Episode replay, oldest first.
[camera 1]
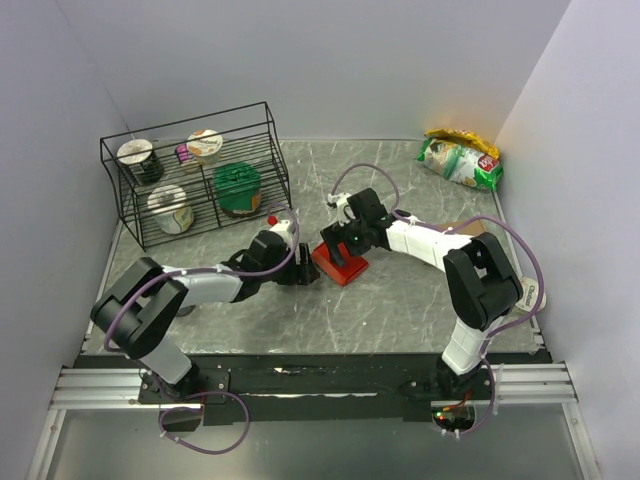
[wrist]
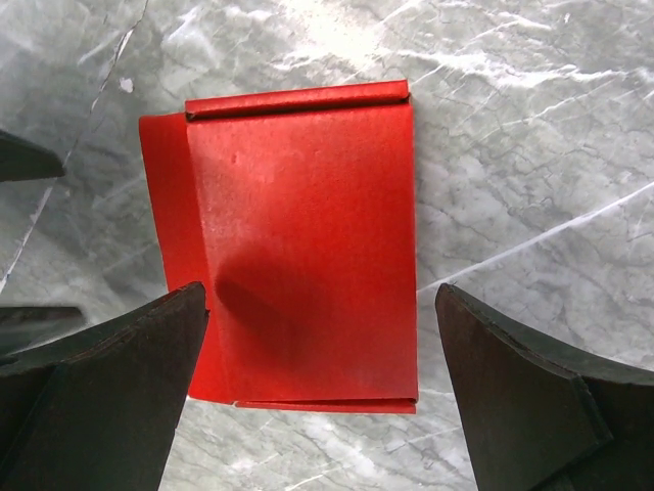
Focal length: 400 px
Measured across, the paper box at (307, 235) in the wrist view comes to 9.9 centimeters.
